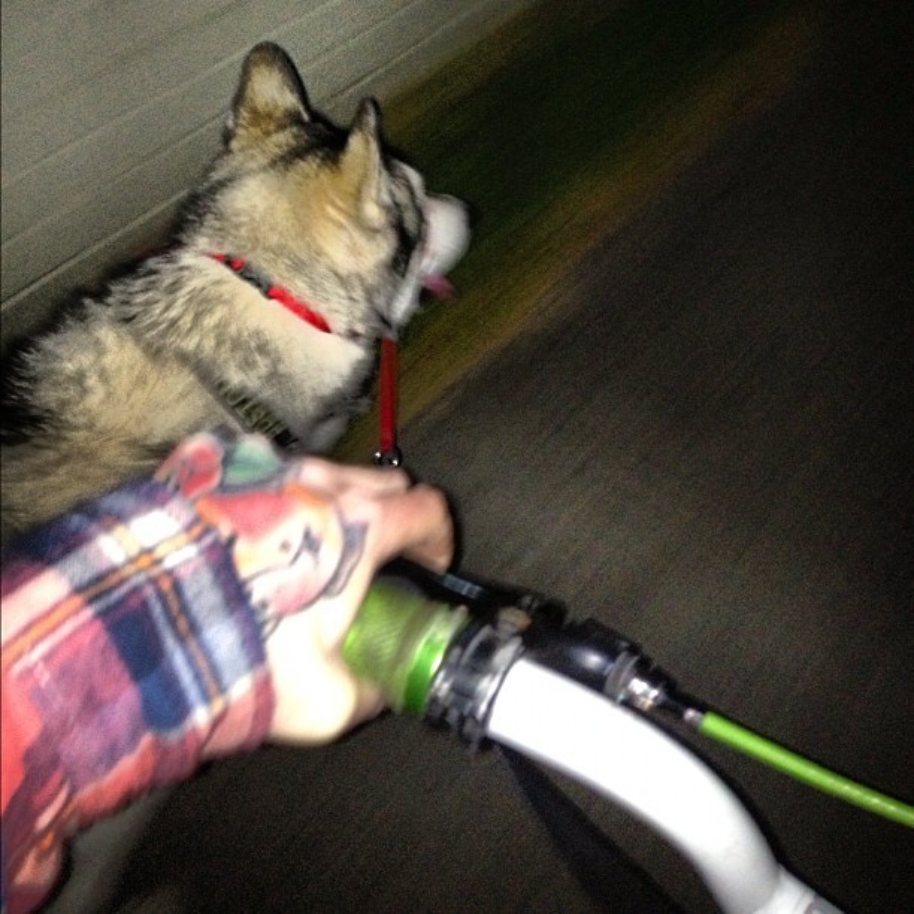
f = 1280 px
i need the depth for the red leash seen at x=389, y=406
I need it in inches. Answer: 30.3 in
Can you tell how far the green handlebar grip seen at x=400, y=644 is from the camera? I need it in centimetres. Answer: 39.4 cm
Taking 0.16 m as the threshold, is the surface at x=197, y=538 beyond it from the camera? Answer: yes
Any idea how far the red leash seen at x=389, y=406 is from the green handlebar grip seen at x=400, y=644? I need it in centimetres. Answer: 38.8 cm
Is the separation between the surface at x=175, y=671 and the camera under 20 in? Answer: yes
